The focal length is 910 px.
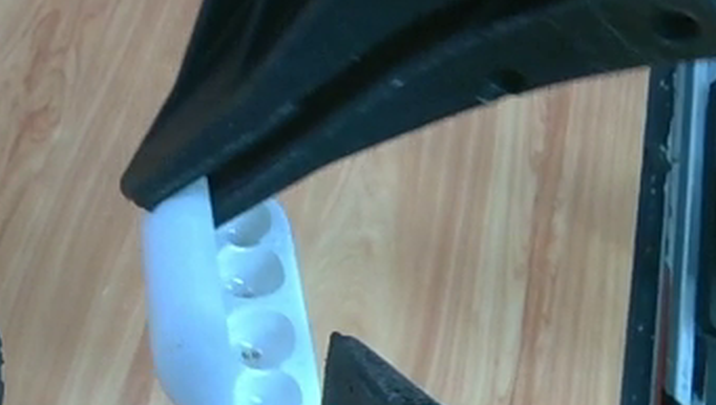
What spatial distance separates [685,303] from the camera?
23.80 inches

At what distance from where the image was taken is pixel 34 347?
404 mm

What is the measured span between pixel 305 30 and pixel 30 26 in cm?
34.5

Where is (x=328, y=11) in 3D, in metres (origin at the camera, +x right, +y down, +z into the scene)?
(-0.006, -0.035, 0.171)

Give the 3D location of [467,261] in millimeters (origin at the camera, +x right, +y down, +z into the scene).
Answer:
(59, 34, 542)

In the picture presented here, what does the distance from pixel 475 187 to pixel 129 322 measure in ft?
0.767

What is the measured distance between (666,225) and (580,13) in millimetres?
494

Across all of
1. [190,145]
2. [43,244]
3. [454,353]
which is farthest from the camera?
[454,353]

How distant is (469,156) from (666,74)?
0.642ft

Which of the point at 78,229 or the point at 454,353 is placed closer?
the point at 78,229

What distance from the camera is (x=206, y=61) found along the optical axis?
0.209m

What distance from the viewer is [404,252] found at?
524mm

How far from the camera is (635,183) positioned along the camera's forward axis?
2.065 feet

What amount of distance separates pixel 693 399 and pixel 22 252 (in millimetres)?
402

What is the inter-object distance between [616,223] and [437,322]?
15.6 centimetres

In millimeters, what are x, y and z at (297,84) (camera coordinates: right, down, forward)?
(-13, -23, 181)

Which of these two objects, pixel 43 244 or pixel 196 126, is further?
pixel 43 244

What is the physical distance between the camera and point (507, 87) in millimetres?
185

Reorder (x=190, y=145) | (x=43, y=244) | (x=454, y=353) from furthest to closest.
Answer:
(x=454, y=353) > (x=43, y=244) > (x=190, y=145)

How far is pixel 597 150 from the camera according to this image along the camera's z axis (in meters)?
0.626

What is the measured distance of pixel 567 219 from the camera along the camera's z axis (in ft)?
1.939

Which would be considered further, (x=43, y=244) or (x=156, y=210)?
(x=43, y=244)

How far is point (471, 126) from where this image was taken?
58.5 centimetres
